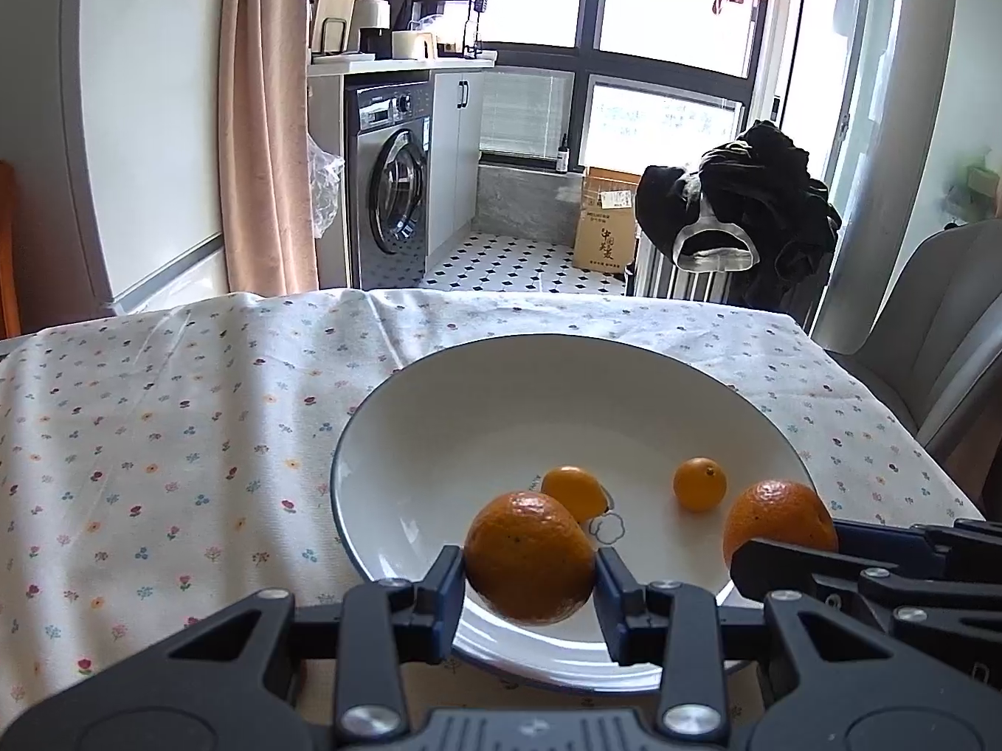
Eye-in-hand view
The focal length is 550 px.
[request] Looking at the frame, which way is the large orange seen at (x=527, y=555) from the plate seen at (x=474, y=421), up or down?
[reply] Down
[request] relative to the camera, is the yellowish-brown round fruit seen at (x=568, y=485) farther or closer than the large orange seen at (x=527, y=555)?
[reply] Farther
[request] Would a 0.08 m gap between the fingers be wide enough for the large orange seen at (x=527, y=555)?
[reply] Yes
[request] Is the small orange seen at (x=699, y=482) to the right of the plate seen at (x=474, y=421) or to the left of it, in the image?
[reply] Right
